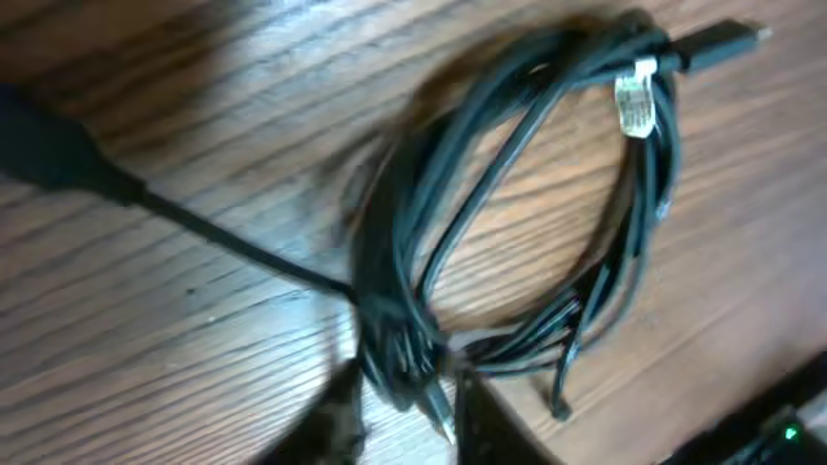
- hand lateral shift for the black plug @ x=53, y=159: 0.07 meters left.
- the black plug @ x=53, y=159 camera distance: 0.09 meters.
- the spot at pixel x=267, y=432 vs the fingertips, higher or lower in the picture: Lower.
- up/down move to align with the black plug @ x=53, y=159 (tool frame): 0.05 meters up.
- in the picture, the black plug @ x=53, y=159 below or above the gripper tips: Above.
